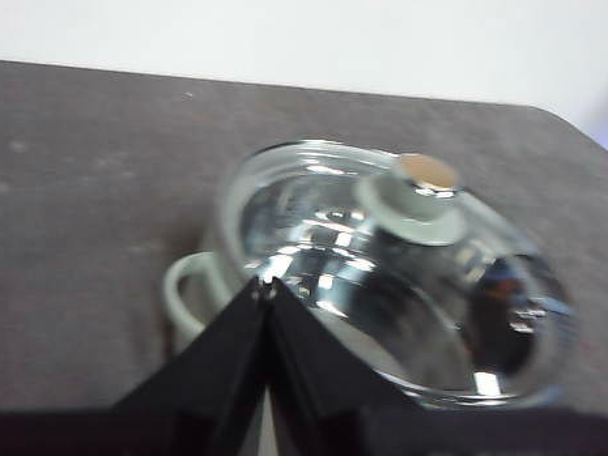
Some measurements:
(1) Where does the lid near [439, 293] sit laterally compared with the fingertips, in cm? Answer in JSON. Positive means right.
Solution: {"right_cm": 13.9}
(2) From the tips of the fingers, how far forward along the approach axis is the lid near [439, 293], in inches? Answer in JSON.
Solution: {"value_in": 11.6}
